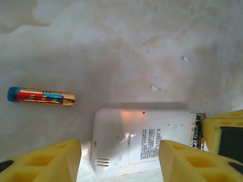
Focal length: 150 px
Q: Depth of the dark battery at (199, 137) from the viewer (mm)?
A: Somewhere near 151 mm.
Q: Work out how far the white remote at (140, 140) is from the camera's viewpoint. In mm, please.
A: The camera is 124 mm from the white remote at (140, 140).
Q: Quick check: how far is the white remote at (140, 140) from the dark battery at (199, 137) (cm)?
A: 7.0 cm
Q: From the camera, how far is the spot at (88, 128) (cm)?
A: Estimated at 12.4 cm.
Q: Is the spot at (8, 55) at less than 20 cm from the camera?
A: yes
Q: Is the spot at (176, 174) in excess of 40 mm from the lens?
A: yes
